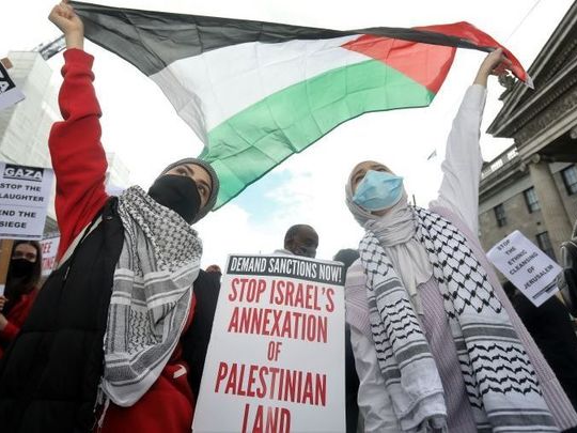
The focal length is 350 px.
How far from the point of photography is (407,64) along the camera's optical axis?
3.16m

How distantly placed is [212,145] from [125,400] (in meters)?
1.87

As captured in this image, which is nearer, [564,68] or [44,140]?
[564,68]

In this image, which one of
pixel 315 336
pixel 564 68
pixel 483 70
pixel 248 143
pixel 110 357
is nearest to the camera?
pixel 110 357

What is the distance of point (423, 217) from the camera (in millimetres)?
1932

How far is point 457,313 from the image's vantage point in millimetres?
1565

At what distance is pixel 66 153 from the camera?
57.4 inches

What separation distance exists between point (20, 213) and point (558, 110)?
2256 centimetres

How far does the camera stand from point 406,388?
140 cm

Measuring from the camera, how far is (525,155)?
806 inches

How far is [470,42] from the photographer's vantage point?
106 inches

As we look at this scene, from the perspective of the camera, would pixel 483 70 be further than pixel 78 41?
Yes

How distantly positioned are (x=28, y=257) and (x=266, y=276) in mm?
2478

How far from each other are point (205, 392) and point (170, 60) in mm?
2196

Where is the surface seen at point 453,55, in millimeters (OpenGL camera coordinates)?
(1449, 1421, -3162)

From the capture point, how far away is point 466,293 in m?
1.59

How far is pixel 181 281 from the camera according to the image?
4.85 feet

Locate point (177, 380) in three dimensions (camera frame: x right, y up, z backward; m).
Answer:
(-0.44, -0.66, -1.39)

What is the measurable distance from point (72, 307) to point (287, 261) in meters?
0.92

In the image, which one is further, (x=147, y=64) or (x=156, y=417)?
(x=147, y=64)

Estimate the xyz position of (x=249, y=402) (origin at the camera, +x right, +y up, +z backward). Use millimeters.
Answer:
(-154, -724, -1359)

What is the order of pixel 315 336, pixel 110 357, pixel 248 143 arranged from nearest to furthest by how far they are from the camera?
pixel 110 357, pixel 315 336, pixel 248 143

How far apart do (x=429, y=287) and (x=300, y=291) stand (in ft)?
2.06
